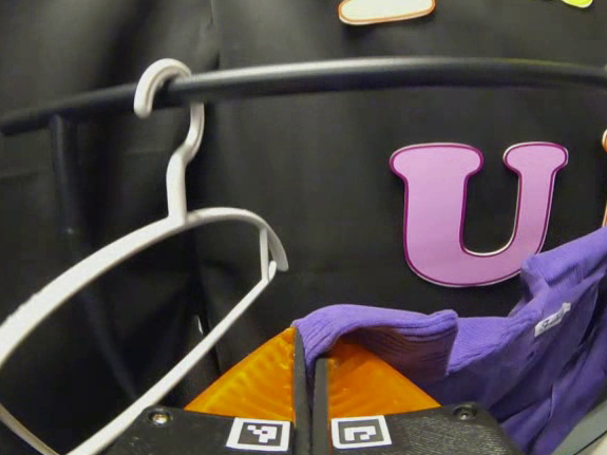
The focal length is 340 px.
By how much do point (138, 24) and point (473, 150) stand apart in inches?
21.58

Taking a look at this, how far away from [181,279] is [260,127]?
30.2 centimetres

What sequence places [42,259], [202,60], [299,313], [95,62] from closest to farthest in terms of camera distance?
[42,259]
[95,62]
[202,60]
[299,313]

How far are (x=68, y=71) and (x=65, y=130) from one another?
20.0 cm

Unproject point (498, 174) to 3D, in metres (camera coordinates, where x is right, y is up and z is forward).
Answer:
(0.326, 0.088, 0.490)

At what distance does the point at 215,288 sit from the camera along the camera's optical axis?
0.554m

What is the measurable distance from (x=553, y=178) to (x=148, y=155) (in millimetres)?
642

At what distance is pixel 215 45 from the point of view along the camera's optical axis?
1.532 ft

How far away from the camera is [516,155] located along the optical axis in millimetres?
468

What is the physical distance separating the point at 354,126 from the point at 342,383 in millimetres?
469

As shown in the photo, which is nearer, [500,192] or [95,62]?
[95,62]

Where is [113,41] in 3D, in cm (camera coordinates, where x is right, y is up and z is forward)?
(-23.3, 24.0, 29.8)

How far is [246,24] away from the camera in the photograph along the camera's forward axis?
1.541 feet

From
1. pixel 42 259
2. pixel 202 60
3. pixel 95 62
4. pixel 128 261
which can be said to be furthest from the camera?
pixel 202 60

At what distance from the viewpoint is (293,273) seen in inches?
21.57

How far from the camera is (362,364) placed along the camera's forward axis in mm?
117

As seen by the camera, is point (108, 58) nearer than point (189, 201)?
Yes

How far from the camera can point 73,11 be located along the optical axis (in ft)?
0.753

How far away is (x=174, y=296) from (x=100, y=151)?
0.271 meters

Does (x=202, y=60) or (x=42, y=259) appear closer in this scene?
(x=42, y=259)

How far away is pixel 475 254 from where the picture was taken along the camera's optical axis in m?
0.521

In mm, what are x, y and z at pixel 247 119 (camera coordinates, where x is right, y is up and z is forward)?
(-91, 193, 507)

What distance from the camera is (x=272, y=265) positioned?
13.30 inches
